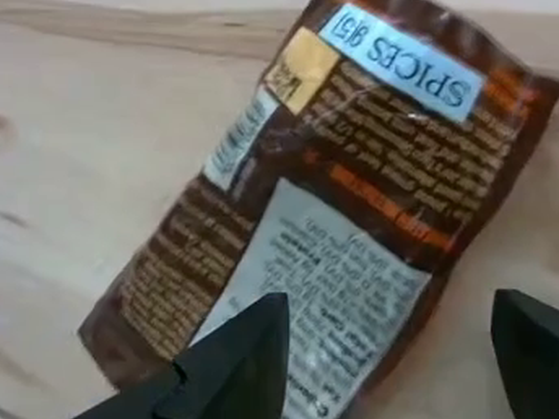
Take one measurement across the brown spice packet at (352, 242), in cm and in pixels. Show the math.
Real span ~ 6.7 cm
Endpoints: (216, 148), (438, 302)
Span in the image = sqrt((438 - 216)**2 + (302 - 148)**2) = 270 px
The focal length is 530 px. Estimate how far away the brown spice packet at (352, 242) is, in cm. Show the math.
Depth = focal length * real span / span in the image = 530 * 6.7 / 270 = 13.2 cm
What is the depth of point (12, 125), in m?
0.180
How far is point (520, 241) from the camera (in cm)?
11.8
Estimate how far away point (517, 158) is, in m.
0.115
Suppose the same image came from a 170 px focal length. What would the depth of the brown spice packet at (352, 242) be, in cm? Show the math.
Depth = focal length * real span / span in the image = 170 * 6.7 / 270 = 4.2 cm
